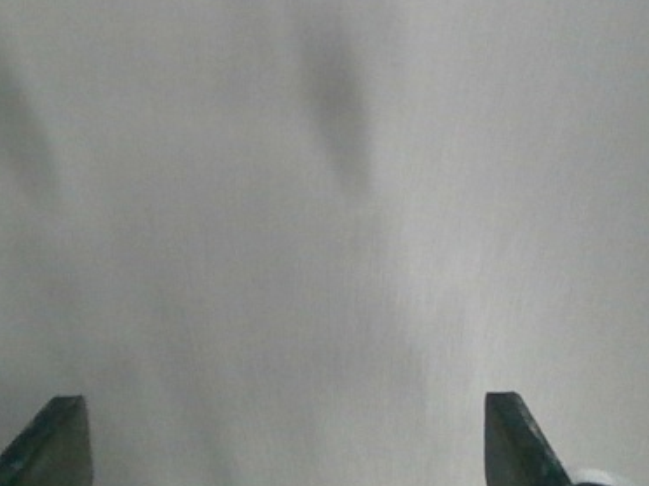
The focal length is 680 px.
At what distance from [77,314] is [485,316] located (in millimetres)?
131

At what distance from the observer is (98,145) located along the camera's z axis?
196mm

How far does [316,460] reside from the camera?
0.800ft

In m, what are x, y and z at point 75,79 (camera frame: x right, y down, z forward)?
(-0.070, -0.047, 0.188)

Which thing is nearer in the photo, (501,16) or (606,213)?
(501,16)

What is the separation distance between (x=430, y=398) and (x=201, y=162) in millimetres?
111

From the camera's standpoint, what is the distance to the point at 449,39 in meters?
0.19

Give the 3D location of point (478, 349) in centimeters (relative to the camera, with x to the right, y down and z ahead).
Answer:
(5.1, 3.5, 22.8)

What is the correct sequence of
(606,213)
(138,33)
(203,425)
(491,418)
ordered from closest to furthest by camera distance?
(491,418) → (138,33) → (606,213) → (203,425)

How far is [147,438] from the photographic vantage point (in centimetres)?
23.7

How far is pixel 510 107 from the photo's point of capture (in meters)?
0.20

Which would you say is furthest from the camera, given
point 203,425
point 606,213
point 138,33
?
point 203,425

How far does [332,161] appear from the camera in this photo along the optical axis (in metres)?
0.20

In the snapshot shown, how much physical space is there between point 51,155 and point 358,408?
5.07 inches

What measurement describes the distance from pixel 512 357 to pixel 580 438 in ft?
0.14

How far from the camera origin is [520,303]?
0.729 ft

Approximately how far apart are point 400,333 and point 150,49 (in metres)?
0.12

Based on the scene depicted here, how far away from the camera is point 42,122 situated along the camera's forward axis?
0.19m

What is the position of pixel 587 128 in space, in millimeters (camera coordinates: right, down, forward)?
(79, -35, 199)

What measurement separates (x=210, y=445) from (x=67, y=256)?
82mm

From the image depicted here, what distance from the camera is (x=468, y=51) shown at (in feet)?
0.62

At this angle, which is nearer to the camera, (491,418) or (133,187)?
(491,418)
